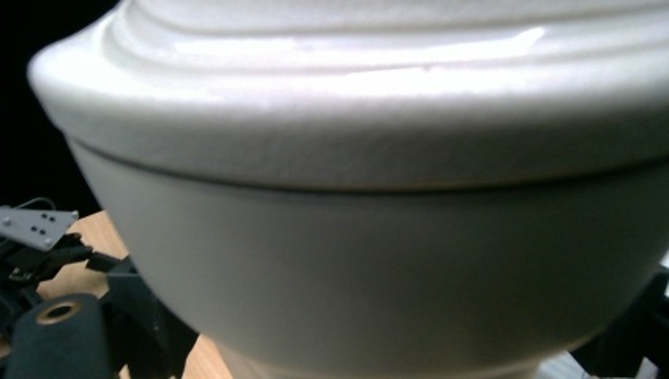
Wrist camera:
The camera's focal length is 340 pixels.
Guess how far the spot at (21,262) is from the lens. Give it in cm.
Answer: 32.8cm
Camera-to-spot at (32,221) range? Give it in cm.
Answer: 33.0cm
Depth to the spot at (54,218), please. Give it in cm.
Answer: 34.8cm
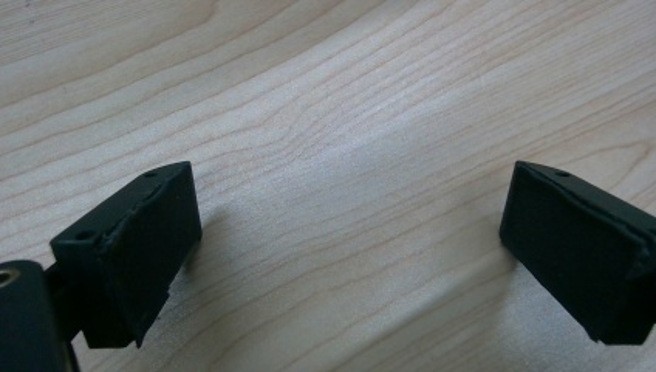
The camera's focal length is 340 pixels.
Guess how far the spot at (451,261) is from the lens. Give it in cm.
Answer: 10.1cm
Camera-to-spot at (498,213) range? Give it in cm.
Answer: 10.7cm
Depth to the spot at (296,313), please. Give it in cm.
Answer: 9.5cm
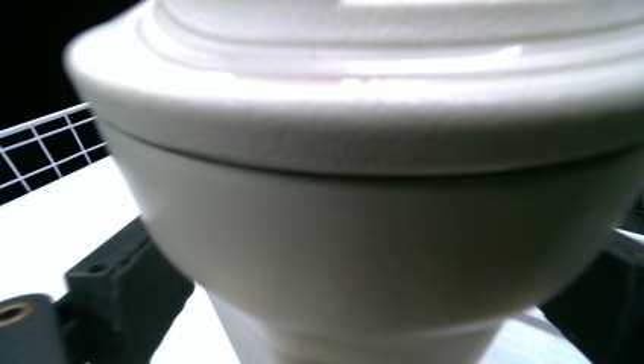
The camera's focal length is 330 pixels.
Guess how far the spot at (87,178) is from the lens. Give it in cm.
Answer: 29.3cm
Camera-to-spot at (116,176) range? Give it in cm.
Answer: 29.4cm
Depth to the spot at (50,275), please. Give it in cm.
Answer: 20.4cm
